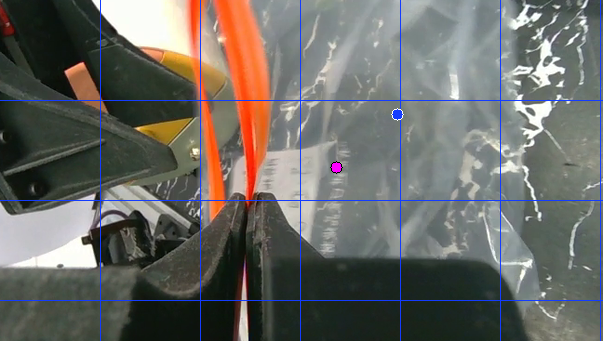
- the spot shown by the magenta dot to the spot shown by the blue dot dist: 0.087 m.
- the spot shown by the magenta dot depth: 0.449 m.
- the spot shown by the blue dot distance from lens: 0.413 m.
